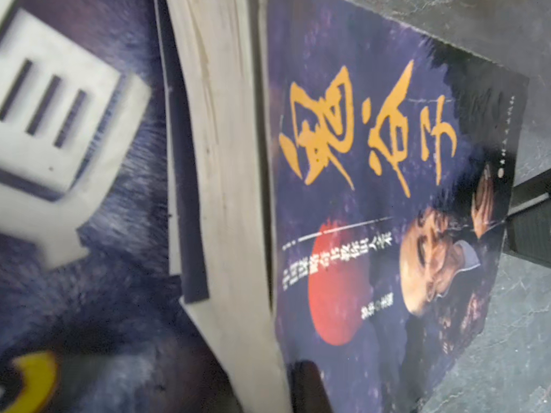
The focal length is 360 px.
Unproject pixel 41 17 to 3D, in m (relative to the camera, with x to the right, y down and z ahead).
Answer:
(-0.051, -0.038, 0.074)

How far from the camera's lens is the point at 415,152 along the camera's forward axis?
145 mm

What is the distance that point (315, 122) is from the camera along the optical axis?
0.103m

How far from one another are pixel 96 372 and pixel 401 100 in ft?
0.424

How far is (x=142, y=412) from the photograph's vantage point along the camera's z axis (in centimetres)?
9.8

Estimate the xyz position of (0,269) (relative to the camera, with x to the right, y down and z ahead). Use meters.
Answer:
(-0.059, 0.012, 0.075)

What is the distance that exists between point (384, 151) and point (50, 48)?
105mm

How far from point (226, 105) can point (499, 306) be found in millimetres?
288

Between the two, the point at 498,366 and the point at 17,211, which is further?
the point at 498,366

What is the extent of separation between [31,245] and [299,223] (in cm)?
6.3

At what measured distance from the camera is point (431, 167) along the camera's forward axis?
0.499 feet

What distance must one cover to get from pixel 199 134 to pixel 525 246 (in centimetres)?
16.2

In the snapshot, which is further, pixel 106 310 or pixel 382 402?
pixel 382 402

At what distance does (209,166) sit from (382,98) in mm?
79

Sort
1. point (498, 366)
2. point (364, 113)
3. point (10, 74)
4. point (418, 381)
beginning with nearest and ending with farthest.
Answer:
1. point (10, 74)
2. point (364, 113)
3. point (418, 381)
4. point (498, 366)

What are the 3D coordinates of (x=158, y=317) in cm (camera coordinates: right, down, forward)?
(-3.2, 2.8, 9.9)

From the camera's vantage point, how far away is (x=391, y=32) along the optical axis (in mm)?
136

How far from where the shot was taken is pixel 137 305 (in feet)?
0.312

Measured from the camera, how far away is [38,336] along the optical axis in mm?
82

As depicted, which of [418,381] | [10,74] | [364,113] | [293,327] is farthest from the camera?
[418,381]

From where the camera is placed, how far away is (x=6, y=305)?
77 millimetres

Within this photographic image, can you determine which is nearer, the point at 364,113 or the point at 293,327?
the point at 293,327

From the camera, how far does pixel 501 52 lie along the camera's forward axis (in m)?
0.290
